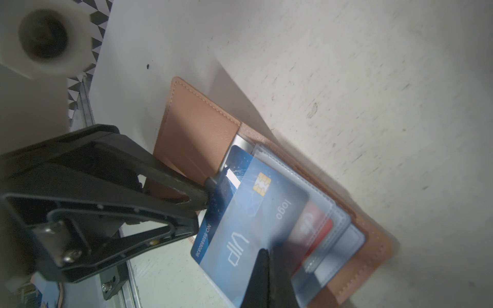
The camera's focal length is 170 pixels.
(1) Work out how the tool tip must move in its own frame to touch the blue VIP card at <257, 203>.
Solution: Right by 0.2 centimeters / up by 2.1 centimeters / forward by 1.6 centimeters.
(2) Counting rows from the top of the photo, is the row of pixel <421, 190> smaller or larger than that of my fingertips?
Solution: Smaller.
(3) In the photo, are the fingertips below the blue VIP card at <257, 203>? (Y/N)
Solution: Y.
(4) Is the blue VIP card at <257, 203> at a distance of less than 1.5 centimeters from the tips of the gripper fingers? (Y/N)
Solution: N.
